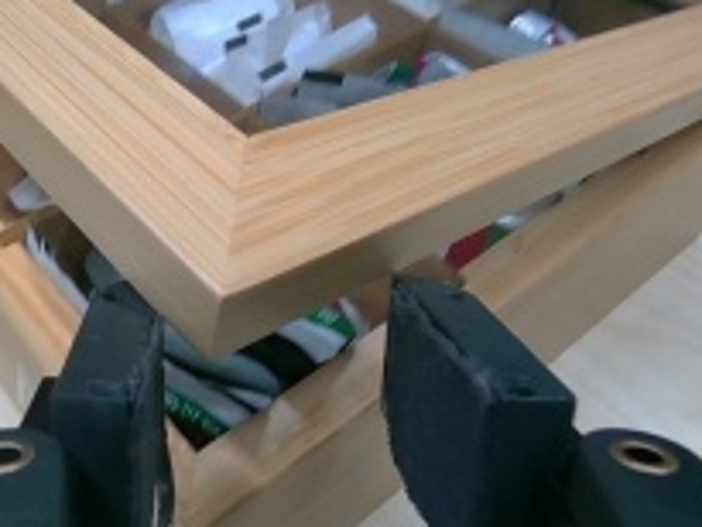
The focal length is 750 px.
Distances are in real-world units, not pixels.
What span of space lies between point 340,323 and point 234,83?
0.099m

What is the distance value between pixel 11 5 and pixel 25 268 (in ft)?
0.176

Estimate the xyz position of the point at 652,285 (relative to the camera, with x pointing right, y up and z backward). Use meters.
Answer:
(0.100, -0.008, -0.277)

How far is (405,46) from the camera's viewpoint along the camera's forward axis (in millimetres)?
223

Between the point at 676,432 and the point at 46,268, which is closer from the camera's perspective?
the point at 46,268

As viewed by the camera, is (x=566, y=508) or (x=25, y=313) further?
(x=25, y=313)

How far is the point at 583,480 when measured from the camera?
7.1cm

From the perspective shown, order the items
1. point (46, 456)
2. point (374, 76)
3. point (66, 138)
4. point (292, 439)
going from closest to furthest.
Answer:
point (46, 456) < point (66, 138) < point (292, 439) < point (374, 76)

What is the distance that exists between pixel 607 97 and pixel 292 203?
0.092 metres

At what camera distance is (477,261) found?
16.8 cm

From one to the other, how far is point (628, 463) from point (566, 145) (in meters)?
0.074

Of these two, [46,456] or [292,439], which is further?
[292,439]

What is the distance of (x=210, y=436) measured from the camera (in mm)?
135

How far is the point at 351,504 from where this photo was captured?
17.9cm

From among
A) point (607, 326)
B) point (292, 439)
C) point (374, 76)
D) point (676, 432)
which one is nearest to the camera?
point (292, 439)

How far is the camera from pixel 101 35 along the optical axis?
13.2cm

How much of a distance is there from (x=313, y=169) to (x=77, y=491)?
5.3cm

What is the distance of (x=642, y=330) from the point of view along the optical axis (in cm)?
26.3

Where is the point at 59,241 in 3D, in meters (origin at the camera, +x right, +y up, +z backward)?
(-0.066, 0.005, -0.160)

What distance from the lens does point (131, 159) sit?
9.4 cm

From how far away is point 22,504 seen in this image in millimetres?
56

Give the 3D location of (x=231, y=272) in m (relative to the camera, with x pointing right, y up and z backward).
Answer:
(-0.014, -0.001, -0.083)
